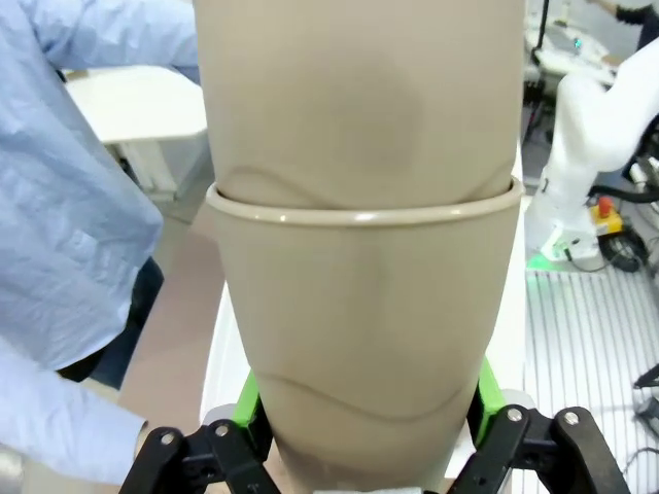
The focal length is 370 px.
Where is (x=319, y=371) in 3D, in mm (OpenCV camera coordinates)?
(-2, 25, 77)

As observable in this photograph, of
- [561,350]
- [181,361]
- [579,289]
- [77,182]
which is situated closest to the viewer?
[77,182]

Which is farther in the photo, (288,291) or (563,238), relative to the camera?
(563,238)

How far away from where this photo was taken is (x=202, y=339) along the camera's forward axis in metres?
0.568

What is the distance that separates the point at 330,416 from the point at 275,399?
1.6 cm

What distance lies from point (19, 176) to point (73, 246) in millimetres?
152

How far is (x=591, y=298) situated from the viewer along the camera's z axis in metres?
0.731

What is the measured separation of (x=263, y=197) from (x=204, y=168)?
2657 millimetres

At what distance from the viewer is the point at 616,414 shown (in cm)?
52.6

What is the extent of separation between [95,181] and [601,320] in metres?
1.040

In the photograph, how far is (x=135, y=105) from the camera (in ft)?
3.861

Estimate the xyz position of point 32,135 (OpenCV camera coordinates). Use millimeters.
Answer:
(-378, -149, 346)

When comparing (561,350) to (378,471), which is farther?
(561,350)

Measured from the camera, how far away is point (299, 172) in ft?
0.196

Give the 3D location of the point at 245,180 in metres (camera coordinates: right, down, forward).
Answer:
(-0.015, -0.013, 0.064)

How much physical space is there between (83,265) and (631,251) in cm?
126.3

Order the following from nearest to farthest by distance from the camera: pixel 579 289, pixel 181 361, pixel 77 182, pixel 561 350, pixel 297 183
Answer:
1. pixel 297 183
2. pixel 77 182
3. pixel 181 361
4. pixel 561 350
5. pixel 579 289

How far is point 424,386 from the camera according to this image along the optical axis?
81mm

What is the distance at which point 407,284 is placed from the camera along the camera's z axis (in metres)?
0.065

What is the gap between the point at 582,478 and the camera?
6.1cm

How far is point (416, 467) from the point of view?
0.327 feet

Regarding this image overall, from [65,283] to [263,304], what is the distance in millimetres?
552

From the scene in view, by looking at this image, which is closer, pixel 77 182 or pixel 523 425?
pixel 523 425
